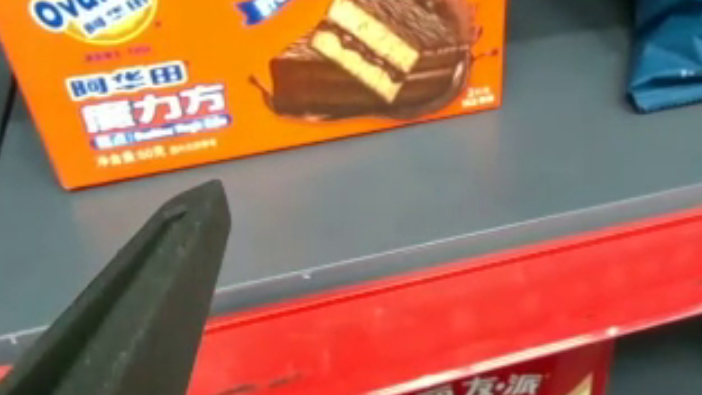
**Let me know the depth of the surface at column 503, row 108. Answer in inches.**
12.6in.

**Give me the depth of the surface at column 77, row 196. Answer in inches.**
11.5in.

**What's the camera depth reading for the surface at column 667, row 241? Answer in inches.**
10.1in.

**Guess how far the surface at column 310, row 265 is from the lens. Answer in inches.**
9.9in.

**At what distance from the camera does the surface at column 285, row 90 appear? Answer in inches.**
11.4in.

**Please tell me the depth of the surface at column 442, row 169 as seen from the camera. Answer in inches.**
11.4in.

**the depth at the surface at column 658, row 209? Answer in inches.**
10.4in.

